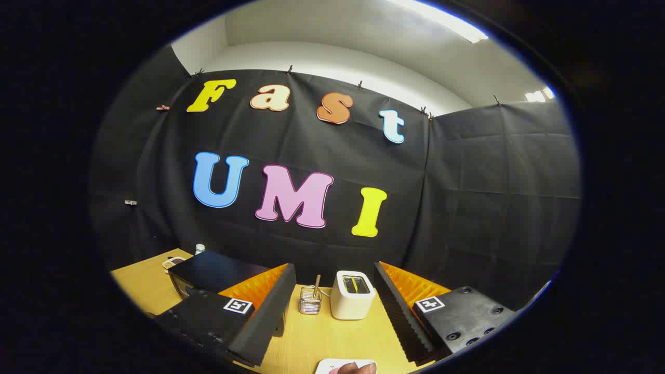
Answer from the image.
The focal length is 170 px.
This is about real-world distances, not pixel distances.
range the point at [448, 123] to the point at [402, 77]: 732 mm
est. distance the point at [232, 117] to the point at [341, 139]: 683 mm
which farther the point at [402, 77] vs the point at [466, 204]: the point at [402, 77]
